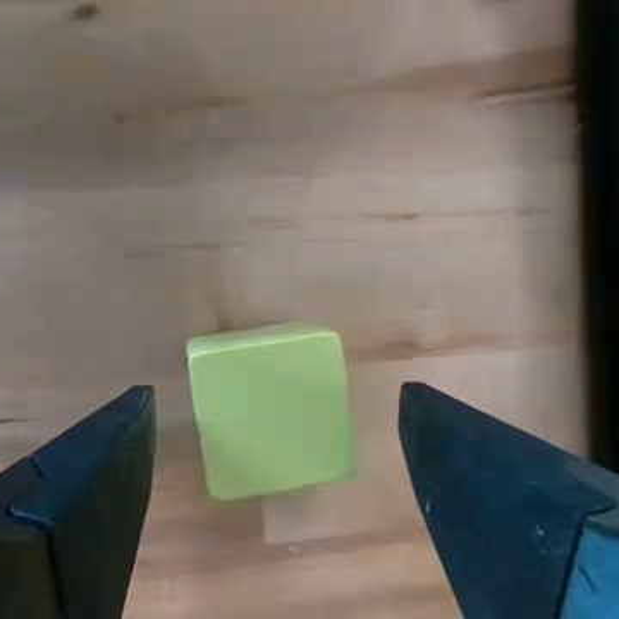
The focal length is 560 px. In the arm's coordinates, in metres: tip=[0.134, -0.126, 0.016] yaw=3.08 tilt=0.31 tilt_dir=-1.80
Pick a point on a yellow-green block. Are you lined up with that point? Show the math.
Yellow-green block: pixel (267, 372)
Going straight down, the gripper lands at: (282, 401)
Error right in the image: about -0.003 m
Error up in the image: about 0.006 m
Image right, in the arm's axes = (cos(yaw), sin(yaw)) = (cos(3.08), sin(3.08)) = (-0.998, 0.062)
Image up, in the arm's axes = (-sin(yaw), cos(yaw)) = (-0.062, -0.998)
Move = error right * image right + error up * image up = -0.003 * (-0.998, 0.062) + 0.006 * (-0.062, -0.998) = (0.003, -0.006) m
New position = tip + move = (0.134, -0.126) + (0.003, -0.006) = (0.137, -0.132) m
Distance to move = sqrt(0.003^2 + (-0.006)^2) = 0.007 m
Lined up (within 0.02 m)? 0.007 < 0.02, so yes
